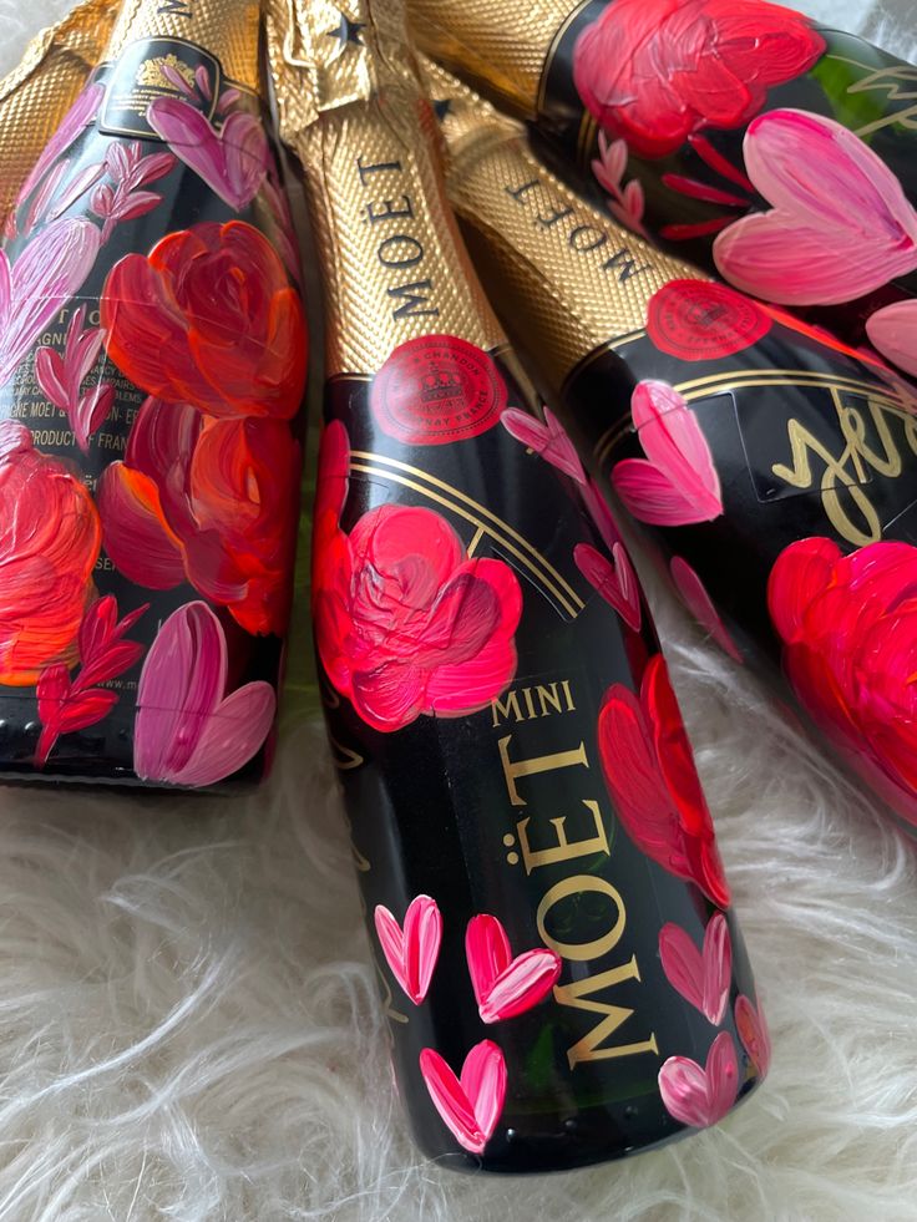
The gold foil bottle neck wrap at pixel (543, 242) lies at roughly 31.1 cm from the camera.
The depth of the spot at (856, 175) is 30.1 cm.
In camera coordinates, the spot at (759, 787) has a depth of 30.5 cm.
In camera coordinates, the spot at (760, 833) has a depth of 30.0 cm.
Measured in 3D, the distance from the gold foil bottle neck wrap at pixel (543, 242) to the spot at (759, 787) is 10.5 cm.
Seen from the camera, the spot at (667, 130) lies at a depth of 31.3 cm.
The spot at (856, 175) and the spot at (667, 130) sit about 3.6 cm from each other.
